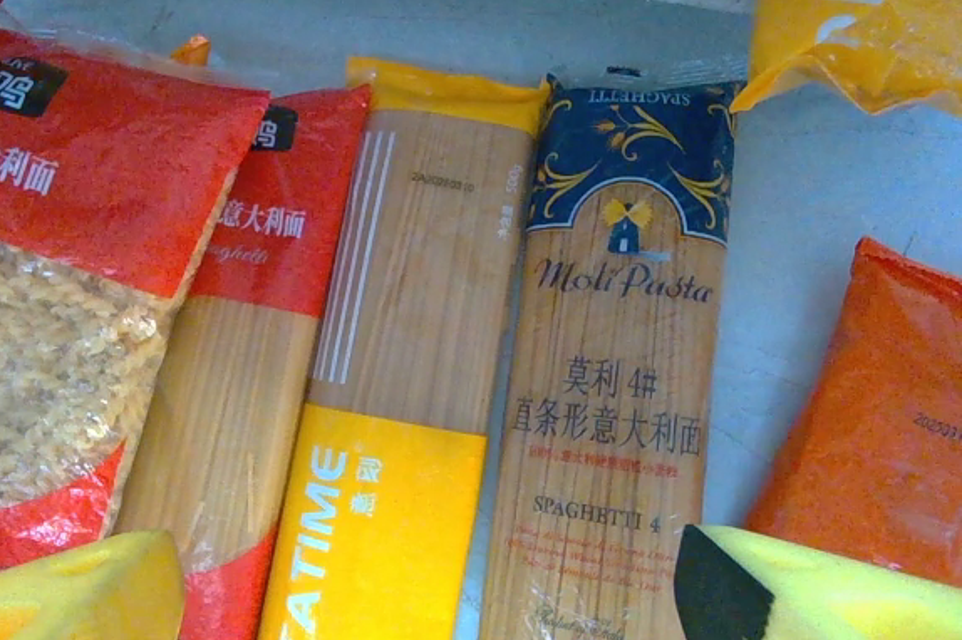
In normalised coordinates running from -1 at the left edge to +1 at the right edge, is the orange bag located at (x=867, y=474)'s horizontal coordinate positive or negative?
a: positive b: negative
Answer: a: positive
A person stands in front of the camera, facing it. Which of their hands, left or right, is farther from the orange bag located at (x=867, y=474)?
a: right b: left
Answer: a: right
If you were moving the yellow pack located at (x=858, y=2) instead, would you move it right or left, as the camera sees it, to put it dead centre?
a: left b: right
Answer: a: left
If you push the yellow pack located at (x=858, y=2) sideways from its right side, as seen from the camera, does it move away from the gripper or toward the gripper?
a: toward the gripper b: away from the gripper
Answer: a: toward the gripper
